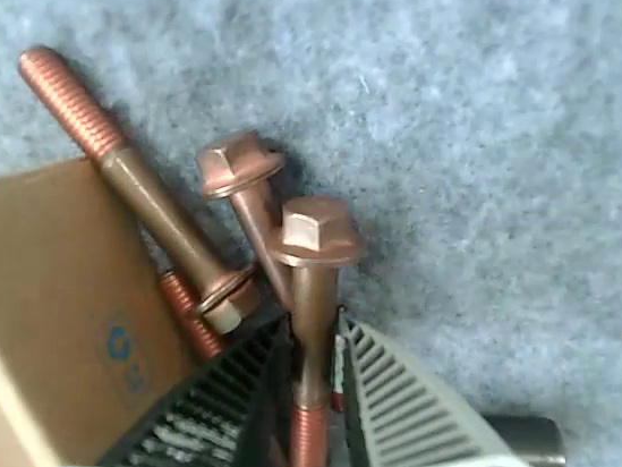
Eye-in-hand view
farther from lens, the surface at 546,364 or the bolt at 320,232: The surface at 546,364.
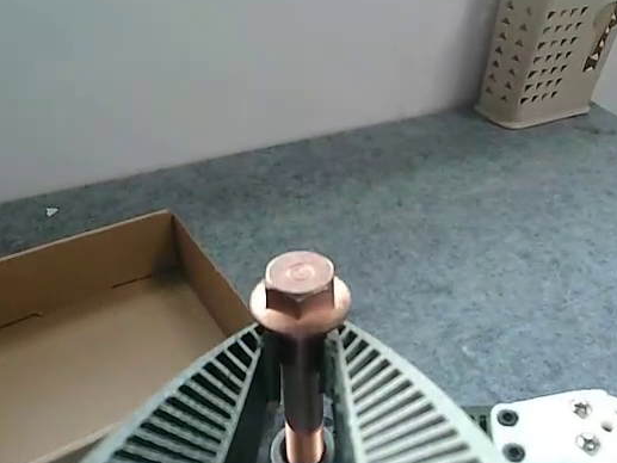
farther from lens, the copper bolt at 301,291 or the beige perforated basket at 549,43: The beige perforated basket.
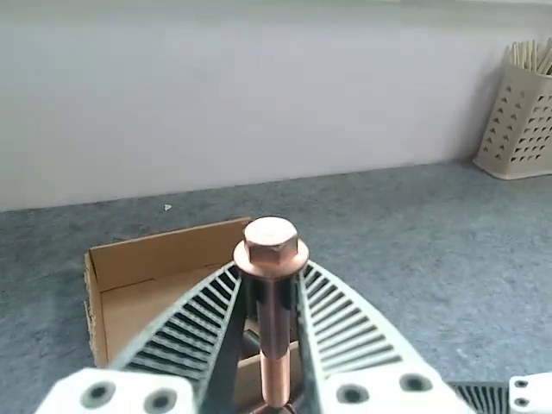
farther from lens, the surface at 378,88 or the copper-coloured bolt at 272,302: The surface at 378,88.
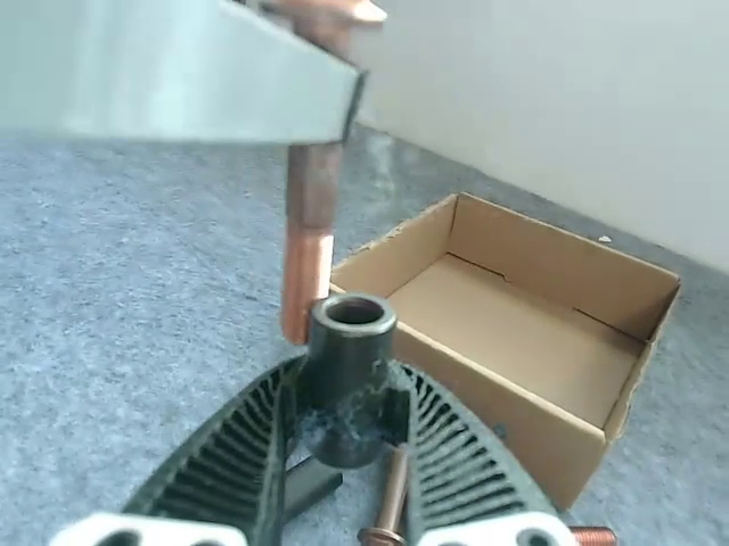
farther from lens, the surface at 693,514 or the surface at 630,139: The surface at 630,139.
